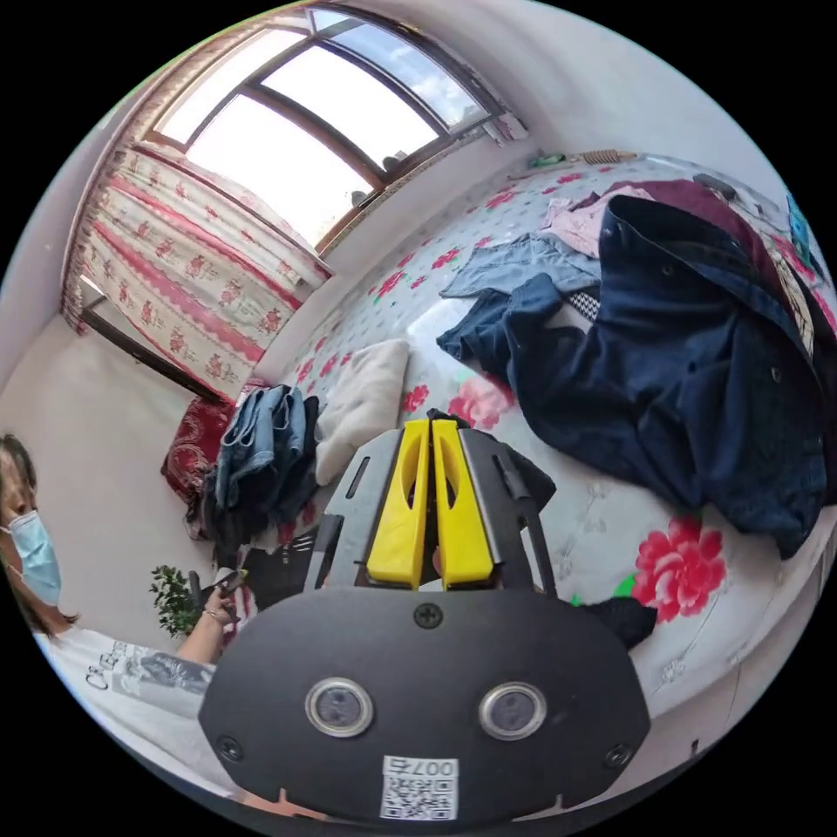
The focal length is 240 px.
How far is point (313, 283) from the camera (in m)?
1.317
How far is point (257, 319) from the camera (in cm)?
132.6
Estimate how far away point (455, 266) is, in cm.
82.3
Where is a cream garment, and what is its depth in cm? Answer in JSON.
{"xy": [364, 402], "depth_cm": 58.0}
